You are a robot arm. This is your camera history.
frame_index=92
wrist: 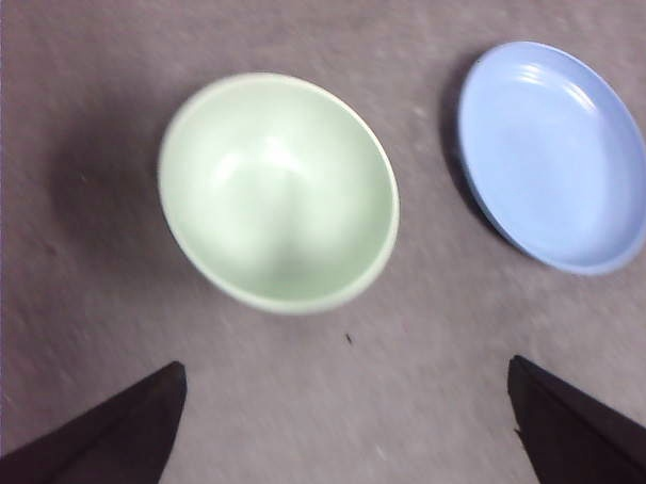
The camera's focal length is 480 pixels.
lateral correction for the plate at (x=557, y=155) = right
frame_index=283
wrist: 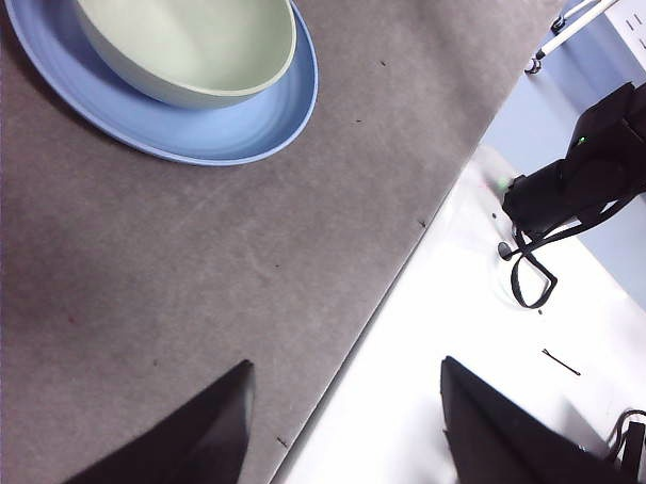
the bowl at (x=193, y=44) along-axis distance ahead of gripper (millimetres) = 275
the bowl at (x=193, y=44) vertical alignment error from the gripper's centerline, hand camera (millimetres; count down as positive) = -92
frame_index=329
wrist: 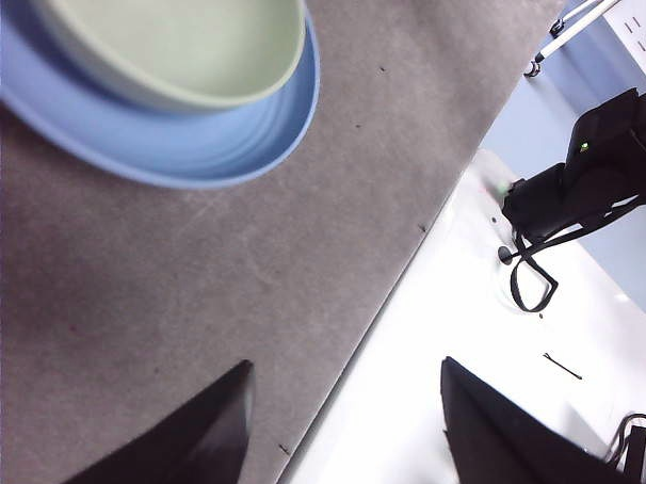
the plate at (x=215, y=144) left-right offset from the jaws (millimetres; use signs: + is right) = -93
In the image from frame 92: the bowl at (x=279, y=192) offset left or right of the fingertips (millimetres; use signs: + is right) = -47
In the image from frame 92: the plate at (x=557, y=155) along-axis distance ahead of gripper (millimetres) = 329
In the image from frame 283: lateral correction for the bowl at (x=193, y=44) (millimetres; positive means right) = -113
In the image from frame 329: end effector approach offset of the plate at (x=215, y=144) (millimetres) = 233
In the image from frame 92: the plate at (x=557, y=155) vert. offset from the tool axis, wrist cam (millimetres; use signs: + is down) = -5
